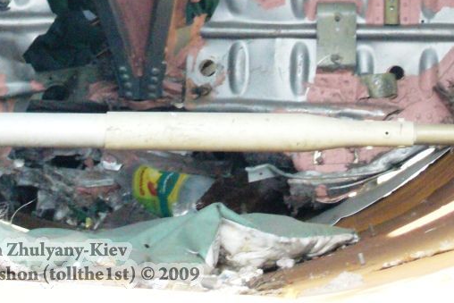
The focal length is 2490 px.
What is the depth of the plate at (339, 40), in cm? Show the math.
Endpoints: (336, 1), (336, 70)
Actual span ≈ 9.9 cm
Span in the image = 70 − 1 = 69 px
Distance = focal length × actual span / span in the image = 2490 × 9.9 / 69 = 357.3 cm
